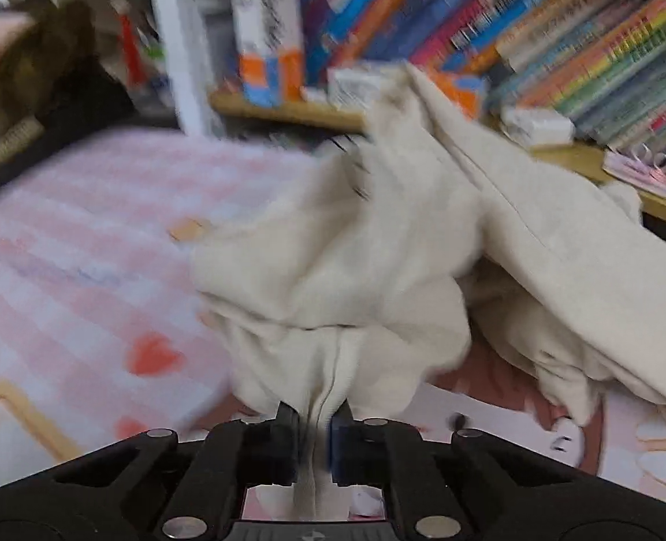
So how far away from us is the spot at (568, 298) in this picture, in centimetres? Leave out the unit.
15.2
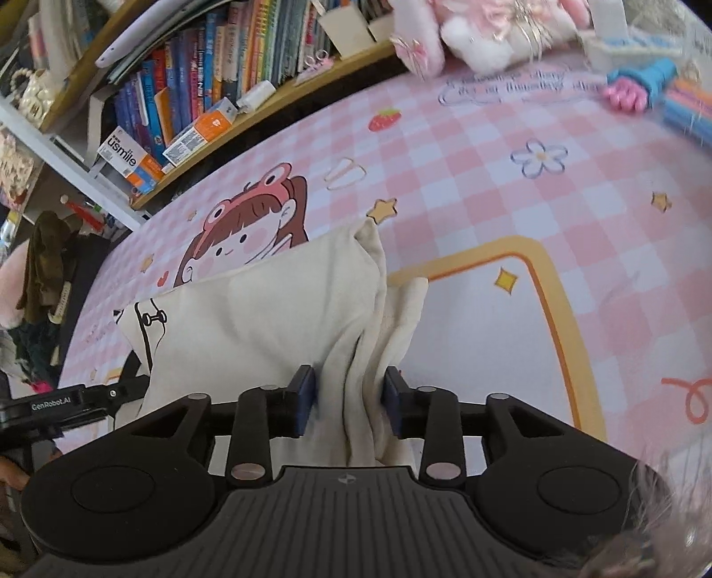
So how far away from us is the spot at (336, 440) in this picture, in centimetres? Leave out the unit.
13.0
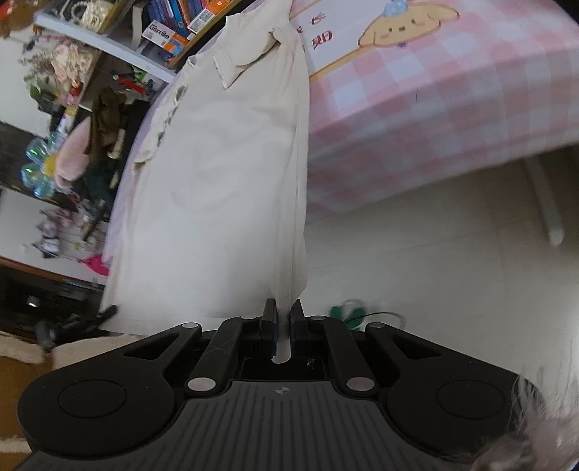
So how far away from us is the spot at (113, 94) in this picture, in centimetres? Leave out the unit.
70.3
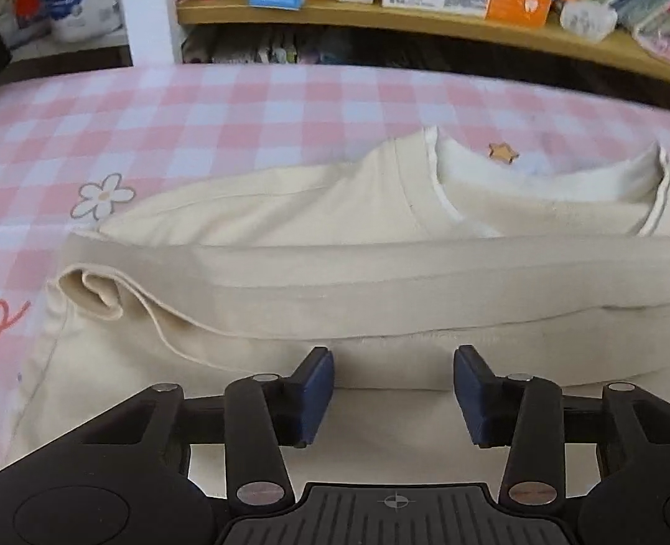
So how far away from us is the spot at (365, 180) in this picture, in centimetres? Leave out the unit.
22.0
